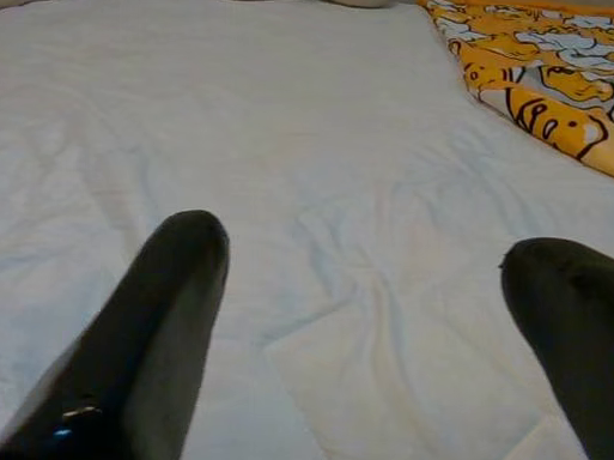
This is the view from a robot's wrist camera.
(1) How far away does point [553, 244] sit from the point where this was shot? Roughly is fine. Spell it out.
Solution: four inches
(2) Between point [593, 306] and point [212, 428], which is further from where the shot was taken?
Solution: point [212, 428]
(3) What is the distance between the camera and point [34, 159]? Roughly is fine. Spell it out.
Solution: seventeen inches
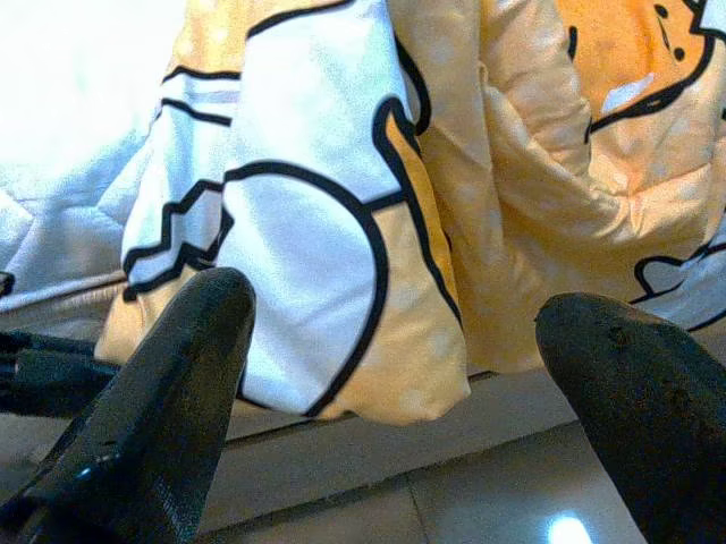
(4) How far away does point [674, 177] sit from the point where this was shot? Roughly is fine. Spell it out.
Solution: twelve inches
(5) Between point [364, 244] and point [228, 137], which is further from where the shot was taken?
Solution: point [228, 137]
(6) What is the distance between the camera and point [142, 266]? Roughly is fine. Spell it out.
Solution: nine inches
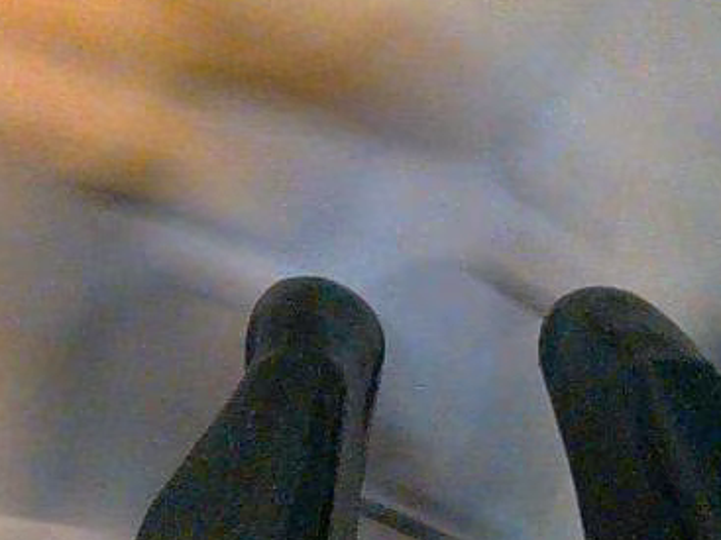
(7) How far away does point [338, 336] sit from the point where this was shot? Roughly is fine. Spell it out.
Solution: four inches
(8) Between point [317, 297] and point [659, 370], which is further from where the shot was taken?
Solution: point [317, 297]
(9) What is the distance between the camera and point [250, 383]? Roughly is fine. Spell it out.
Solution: three inches
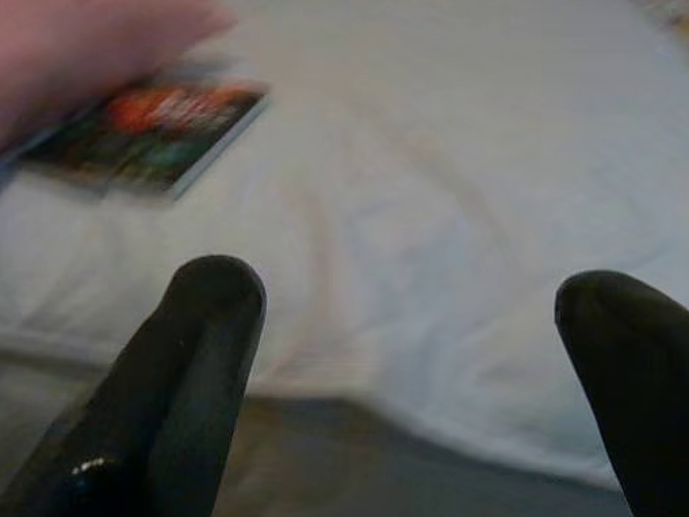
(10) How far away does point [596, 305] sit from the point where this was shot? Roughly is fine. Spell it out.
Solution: four inches
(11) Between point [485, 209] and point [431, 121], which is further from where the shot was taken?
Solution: point [431, 121]
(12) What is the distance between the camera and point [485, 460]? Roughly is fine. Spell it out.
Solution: thirteen inches
